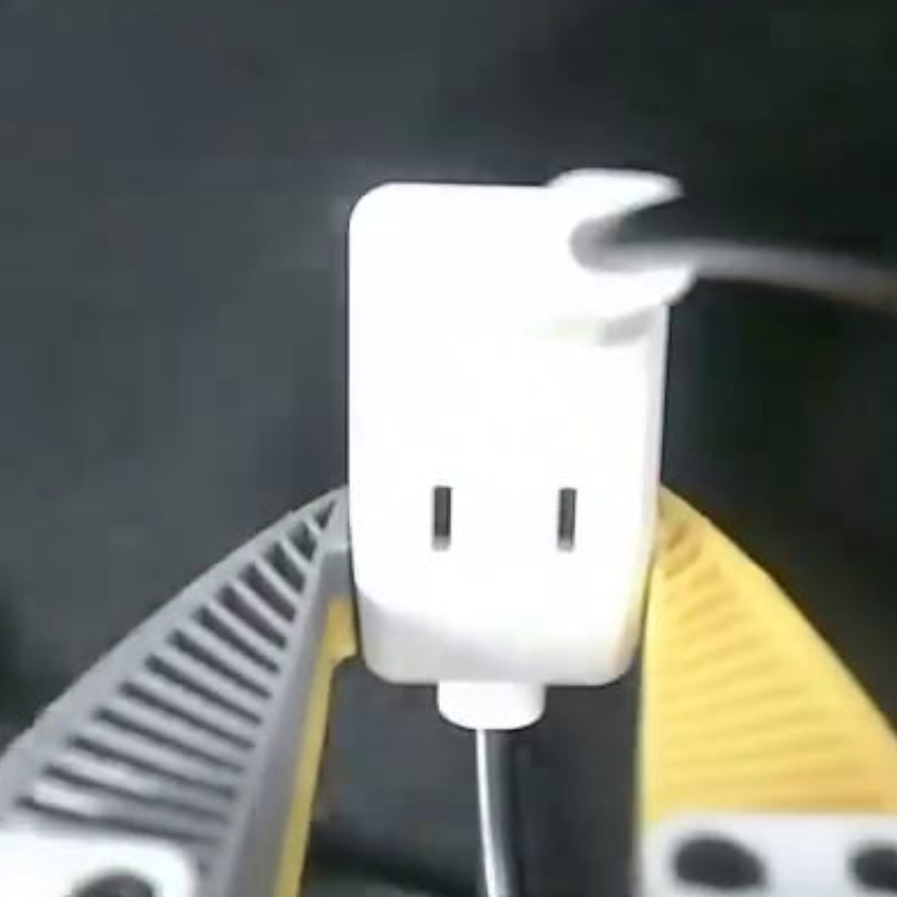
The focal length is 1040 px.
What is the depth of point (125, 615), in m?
0.148
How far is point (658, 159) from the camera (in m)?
0.128
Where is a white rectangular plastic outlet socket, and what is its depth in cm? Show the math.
Pixel: (500, 380)
Endpoints: (518, 187), (518, 688)
Size in the image = 688 - 187 = 501 px
Physical size ≈ 5.4 cm
Distance from the camera = focal length · physical size / size in the image = 1040 · 5.4 / 501 = 11.2 cm
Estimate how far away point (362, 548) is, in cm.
11.3
